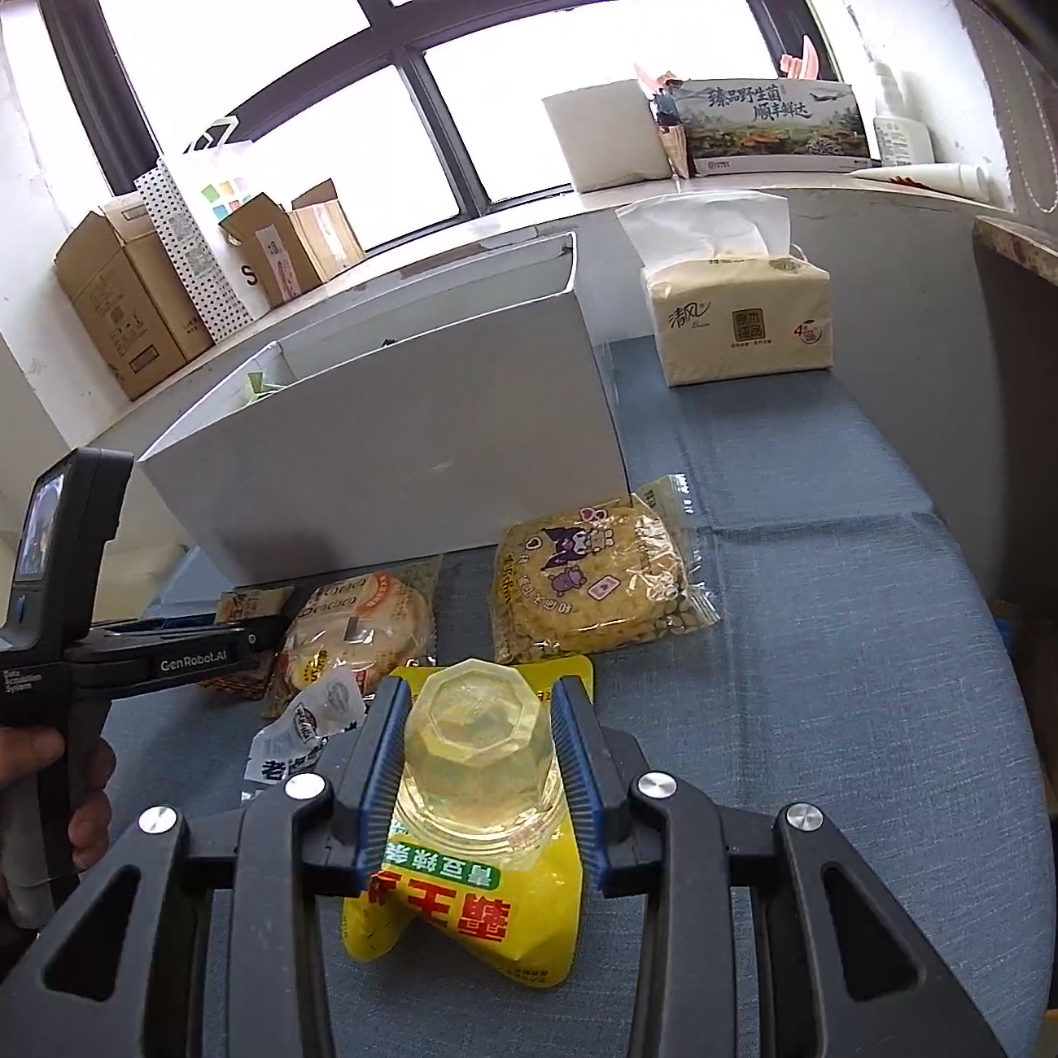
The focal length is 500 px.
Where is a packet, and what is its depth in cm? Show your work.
Position in the image: (591, 578)
Opposite edges: (490, 596), (700, 548)
Size in the image = sqrt((700 - 490)^2 + (596 - 548)^2) = 215 px
Physical size ≈ 9.5 cm
Distance from the camera = focal length * physical size / size in the image = 500 * 9.5 / 215 = 22.1 cm
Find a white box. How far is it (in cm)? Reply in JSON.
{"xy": [446, 413], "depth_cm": 21.7}
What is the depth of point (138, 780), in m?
0.23
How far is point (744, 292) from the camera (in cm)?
26.2
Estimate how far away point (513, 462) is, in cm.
23.0
